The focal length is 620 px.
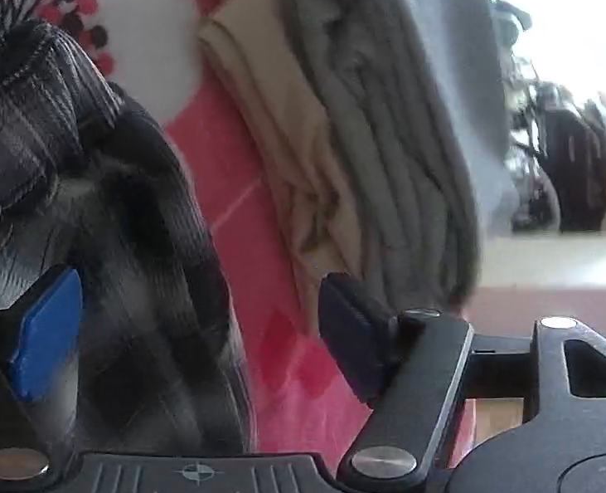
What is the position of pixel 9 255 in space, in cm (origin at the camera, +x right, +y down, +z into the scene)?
(-9.8, 0.5, 19.2)

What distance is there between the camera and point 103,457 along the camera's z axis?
0.065 meters

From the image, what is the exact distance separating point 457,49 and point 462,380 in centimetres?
37.7

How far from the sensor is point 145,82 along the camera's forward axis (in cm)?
27.3

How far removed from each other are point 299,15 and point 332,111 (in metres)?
0.056

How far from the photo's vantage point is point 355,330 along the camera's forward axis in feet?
0.365

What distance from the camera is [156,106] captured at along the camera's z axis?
280mm

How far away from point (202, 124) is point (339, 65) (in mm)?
82

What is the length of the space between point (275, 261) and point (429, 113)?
0.422 ft

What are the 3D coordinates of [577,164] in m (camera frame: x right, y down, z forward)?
(0.962, -0.243, 1.996)

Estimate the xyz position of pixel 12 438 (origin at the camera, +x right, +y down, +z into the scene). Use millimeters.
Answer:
(-33, 24, 65)

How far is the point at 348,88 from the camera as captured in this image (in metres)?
0.333

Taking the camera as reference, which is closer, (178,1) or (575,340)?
(575,340)

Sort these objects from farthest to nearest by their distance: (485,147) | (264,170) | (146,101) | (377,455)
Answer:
(485,147) → (264,170) → (146,101) → (377,455)

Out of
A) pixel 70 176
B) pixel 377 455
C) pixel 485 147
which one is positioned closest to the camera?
pixel 377 455

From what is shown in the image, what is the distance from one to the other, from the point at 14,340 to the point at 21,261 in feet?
0.401

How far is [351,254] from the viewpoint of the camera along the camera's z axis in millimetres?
399

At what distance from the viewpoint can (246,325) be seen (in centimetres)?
35.8

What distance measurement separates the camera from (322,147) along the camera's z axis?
13.59 inches

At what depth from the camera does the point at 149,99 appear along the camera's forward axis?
27.6 centimetres

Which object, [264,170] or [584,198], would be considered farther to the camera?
[584,198]

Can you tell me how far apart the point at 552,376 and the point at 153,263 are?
7.59 inches

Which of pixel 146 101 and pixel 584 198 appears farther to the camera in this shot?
pixel 584 198
